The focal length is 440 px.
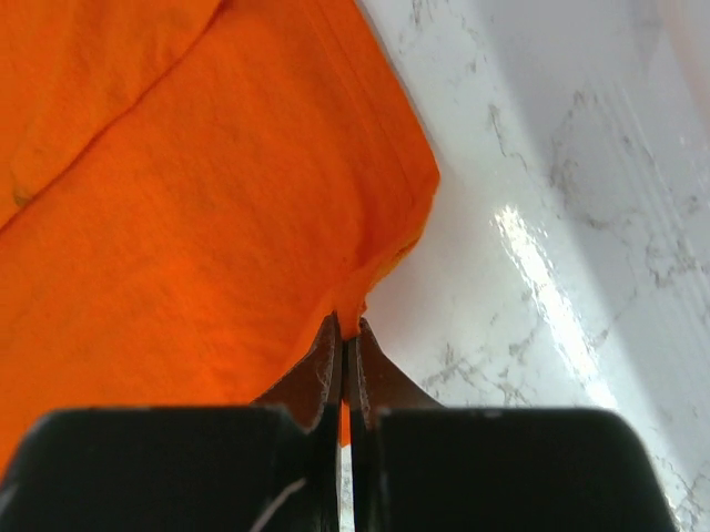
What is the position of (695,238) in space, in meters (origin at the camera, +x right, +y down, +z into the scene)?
(0.132, -0.011, 0.165)

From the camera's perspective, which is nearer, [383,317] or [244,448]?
[244,448]

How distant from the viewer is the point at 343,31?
6.99 inches

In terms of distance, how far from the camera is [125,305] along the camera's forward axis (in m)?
0.226

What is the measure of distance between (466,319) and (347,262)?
5.9 centimetres

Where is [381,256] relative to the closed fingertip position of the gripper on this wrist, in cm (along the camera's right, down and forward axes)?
(1.4, -2.5, 3.8)

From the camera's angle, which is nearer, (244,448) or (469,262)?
(244,448)

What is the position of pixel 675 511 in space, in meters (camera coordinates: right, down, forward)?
(0.141, 0.107, 0.189)

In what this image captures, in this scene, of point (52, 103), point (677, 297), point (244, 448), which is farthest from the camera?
point (52, 103)

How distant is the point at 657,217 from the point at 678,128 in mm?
33

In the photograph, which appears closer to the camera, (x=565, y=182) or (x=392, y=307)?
(x=565, y=182)

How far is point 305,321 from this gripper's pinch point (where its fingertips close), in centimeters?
6.3

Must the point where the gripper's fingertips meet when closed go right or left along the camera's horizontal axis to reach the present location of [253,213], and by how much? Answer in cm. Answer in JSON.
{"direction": "left", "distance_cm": 4.4}

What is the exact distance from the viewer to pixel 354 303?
0.149 meters

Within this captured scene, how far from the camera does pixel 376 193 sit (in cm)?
18.7

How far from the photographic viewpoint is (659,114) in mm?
160

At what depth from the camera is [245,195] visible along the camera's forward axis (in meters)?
0.199

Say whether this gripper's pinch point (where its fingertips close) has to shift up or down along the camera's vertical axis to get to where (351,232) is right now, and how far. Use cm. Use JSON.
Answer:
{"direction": "up", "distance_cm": 3.6}

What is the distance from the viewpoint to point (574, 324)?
0.597 ft

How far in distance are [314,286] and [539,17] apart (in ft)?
0.466

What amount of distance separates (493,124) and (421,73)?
0.117 ft

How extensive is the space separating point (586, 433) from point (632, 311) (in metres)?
0.173

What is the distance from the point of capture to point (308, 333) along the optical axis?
20.6cm

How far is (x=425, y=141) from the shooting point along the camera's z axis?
0.178 meters

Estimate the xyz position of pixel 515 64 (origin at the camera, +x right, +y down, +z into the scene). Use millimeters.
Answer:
(63, -78, 167)

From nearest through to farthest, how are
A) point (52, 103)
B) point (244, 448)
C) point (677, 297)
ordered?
1. point (244, 448)
2. point (677, 297)
3. point (52, 103)

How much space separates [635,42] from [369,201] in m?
0.114
